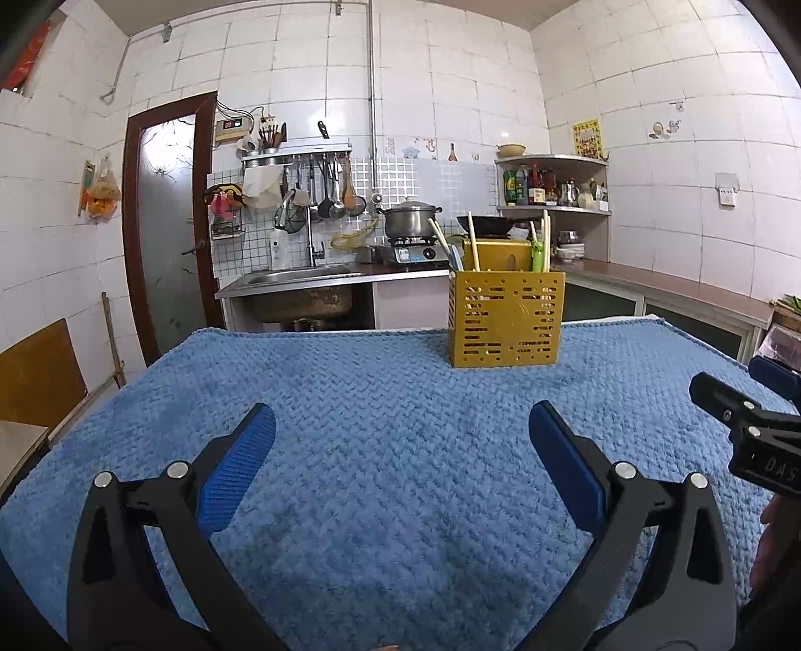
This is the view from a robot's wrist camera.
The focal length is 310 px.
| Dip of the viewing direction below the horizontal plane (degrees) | 19 |
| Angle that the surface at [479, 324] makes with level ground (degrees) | 88 |
